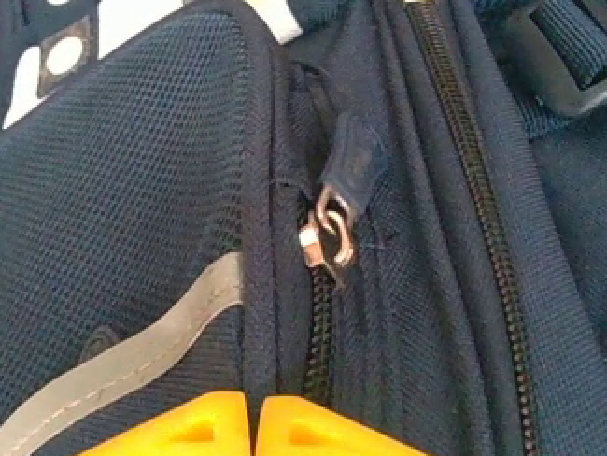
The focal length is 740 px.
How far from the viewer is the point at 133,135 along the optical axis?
6.11 inches

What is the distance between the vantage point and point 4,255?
170 mm

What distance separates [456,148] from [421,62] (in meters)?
0.024

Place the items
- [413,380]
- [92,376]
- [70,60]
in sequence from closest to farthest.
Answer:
[413,380]
[92,376]
[70,60]

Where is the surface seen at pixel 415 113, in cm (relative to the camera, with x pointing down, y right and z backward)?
(-2.4, 2.3, -15.3)

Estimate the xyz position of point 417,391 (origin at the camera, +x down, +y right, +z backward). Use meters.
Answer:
(0.026, 0.018, -0.125)

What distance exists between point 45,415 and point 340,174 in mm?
84

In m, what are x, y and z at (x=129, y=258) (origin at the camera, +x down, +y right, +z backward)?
(0.006, -0.036, -0.153)

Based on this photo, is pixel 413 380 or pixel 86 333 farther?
pixel 86 333

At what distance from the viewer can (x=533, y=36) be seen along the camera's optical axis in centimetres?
17.5

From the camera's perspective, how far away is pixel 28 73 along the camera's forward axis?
0.245 meters

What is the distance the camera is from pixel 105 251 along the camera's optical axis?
156 mm

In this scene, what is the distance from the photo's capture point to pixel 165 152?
15.1 centimetres

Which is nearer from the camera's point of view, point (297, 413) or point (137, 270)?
point (297, 413)

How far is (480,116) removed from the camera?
15.1 cm

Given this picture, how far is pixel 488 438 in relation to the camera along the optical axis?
11.8cm

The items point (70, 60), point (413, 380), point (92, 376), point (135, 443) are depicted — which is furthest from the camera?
point (70, 60)

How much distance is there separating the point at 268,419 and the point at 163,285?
0.069 metres

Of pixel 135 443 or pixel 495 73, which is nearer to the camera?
pixel 135 443

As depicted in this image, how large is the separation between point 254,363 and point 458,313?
0.039m

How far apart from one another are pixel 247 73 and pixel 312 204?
3.2 centimetres

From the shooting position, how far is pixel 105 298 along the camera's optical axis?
0.155m
